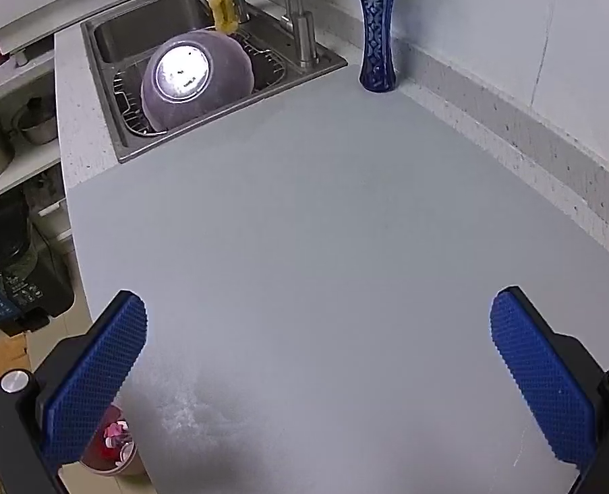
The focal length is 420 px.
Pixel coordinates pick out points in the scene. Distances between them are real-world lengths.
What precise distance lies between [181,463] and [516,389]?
289 mm

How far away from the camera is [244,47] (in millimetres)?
720

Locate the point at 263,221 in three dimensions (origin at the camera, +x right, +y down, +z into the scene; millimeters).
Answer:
(-45, -28, 454)

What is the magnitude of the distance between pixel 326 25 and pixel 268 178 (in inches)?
15.87

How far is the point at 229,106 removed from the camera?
0.59 m

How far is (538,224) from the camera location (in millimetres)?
409

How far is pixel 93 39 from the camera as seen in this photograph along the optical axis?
0.86 m

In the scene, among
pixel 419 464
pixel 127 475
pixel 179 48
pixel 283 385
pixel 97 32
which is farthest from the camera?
pixel 127 475

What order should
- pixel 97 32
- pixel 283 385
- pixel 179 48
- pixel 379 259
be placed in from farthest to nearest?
pixel 97 32, pixel 179 48, pixel 379 259, pixel 283 385

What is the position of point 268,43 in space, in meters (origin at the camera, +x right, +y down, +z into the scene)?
(-0.072, -0.384, 0.719)

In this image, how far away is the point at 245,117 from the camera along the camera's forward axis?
0.57 m

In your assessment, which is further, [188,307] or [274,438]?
[188,307]

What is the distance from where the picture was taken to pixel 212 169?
20.18 inches

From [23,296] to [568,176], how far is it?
1533mm

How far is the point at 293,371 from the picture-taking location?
35.3 centimetres

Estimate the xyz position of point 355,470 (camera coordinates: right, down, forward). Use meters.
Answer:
(0.038, 0.180, 0.296)

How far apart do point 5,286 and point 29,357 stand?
1.011ft

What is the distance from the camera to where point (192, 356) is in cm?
36.8

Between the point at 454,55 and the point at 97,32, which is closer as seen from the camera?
the point at 454,55

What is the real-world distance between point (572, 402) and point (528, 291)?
34.0 cm

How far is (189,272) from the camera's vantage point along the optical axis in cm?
42.4

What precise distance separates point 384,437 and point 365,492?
49 mm

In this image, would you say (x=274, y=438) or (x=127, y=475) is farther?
(x=127, y=475)
